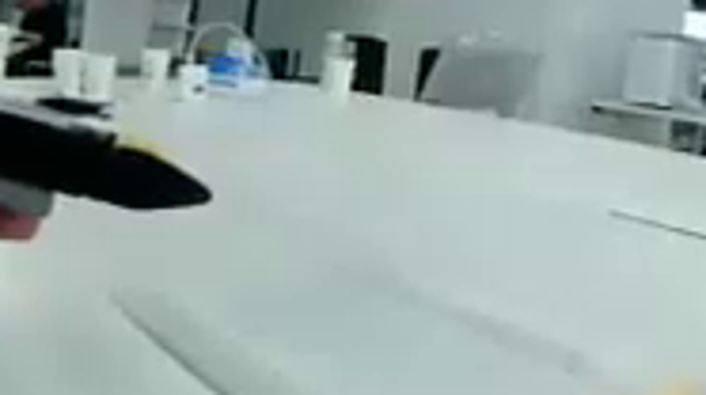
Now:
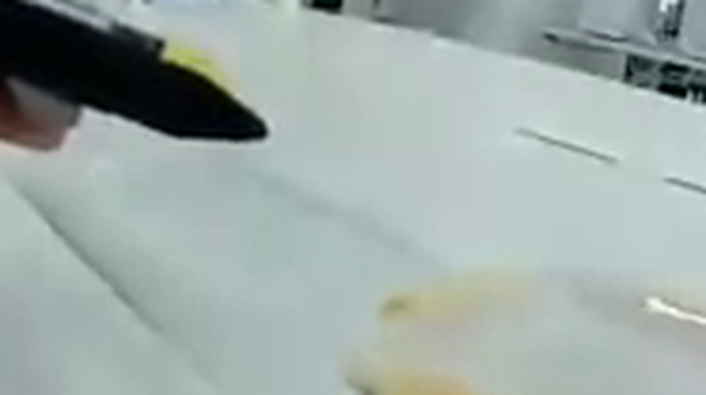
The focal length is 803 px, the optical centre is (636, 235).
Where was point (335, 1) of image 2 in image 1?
[376, 85]
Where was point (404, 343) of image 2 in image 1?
out of view
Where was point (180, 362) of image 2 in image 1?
out of view
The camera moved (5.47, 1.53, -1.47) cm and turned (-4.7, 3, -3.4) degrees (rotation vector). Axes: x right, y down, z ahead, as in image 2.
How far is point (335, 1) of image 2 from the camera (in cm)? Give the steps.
Match in image 1: (376, 85)
Lens distortion: too large to triangulate
Depth by eye ≈ 376.5 cm
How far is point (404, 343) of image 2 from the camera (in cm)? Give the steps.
Match in image 1: out of view, so can't triangulate
Depth by eye ≈ 28.2 cm
